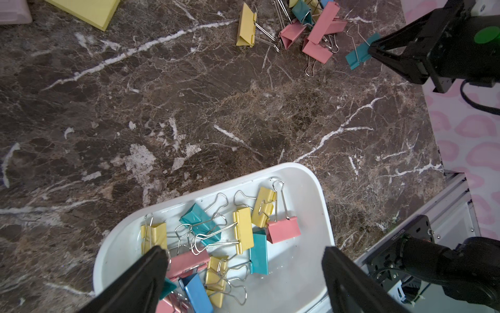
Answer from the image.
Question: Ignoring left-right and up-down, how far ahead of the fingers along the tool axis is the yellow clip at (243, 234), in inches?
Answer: That'd be 3.9 inches.

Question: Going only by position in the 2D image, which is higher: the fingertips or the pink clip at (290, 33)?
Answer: The pink clip at (290, 33) is higher in the 2D image.

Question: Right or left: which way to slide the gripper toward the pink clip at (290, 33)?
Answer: Pretty sure it's right.

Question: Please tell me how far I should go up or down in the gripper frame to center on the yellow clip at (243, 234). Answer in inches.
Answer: You'd move 4.0 inches down.

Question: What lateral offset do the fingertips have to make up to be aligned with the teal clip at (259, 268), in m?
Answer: From here, 0.021 metres to the right.

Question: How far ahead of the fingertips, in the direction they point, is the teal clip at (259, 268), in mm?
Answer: Approximately 88 millimetres.

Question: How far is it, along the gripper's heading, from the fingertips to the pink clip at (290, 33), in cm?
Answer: 27.7 centimetres ahead.

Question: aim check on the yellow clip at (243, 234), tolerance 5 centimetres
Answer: no

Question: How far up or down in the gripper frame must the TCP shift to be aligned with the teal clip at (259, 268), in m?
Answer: Move 0.150 metres down.

